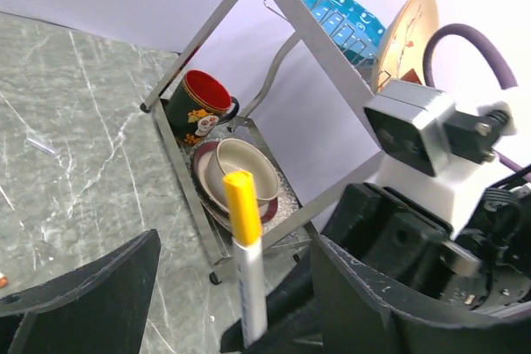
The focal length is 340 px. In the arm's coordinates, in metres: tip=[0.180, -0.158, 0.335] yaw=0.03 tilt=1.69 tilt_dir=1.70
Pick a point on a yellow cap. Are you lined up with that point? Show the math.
Yellow cap: pixel (239, 182)
Spot straight below the gripper: (235, 240)
Error right in the image ≈ -0.015 m
Error up in the image ≈ 0.007 m
Image right, in the arm's axes = (cos(yaw), sin(yaw)) = (cos(0.03), sin(0.03)) = (1.000, 0.030)
Image up, in the arm's axes = (-sin(yaw), cos(yaw)) = (-0.030, 1.000)
Move = error right · image right + error up · image up = -0.015 · (1.000, 0.030) + 0.007 · (-0.030, 1.000) = (-0.015, 0.007) m
Goal = tip + move = (0.180, -0.158) + (-0.015, 0.007) = (0.165, -0.151) m
Length of the move = √((-0.015)² + 0.007²) = 0.017 m
Lined up (within 0.02 m)? 0.017 < 0.02, so yes
